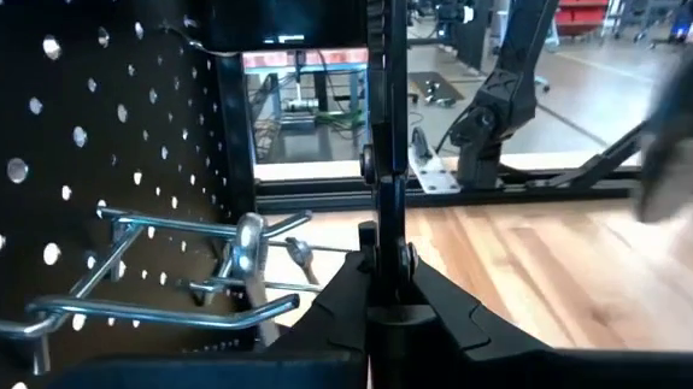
Operator: Please identify which of the point at column 240, row 319 and the point at column 498, row 225 is nearest the camera. Answer in a sentence.
Robot: The point at column 240, row 319 and the point at column 498, row 225 differ in depth, and the closer of them is the point at column 240, row 319.
Operator: the point at column 105, row 33 further from lens than the point at column 457, row 258
Robot: No
Operator: Is the point at column 52, row 351 at less than 0.3 meters from the camera?
Robot: Yes
Operator: Tell me the distance between the camera and the point at column 321, row 277. Answer in a sentence.
Robot: The depth of the point at column 321, row 277 is 0.435 meters.
Operator: What's the distance from my viewpoint to the point at column 95, row 252? Answer in a sentence.
Robot: The estimated depth of the point at column 95, row 252 from the camera is 0.143 meters.
